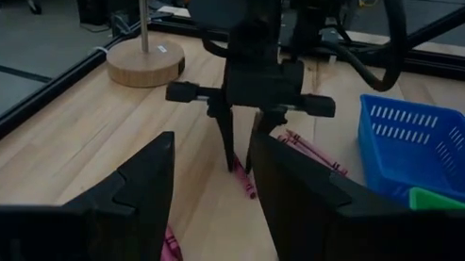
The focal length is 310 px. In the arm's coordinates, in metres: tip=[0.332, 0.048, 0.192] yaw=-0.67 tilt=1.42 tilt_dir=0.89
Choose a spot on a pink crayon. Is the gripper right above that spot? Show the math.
Pink crayon: pixel (239, 171)
Going straight down, the gripper lands: below the picture
Gap right in the picture ≈ 0.056 m
Gap up in the picture ≈ 0.185 m
Picture right, in the arm's axes = (cos(yaw), sin(yaw)) = (cos(-0.67), sin(-0.67)) = (0.784, -0.621)
Picture up, in the arm's axes = (-sin(yaw), cos(yaw)) = (0.621, 0.784)
Move = gap right * picture right + gap up * picture up = 0.056 * (0.784, -0.621) + 0.185 * (0.621, 0.784) = (0.159, 0.110) m
New position = tip + move = (0.332, 0.048) + (0.159, 0.110) = (0.491, 0.158) m
Length of the move = sqrt(0.159^2 + 0.110^2) = 0.193 m
Lined up (within 0.02 m)? 0.193 >= 0.02, so no
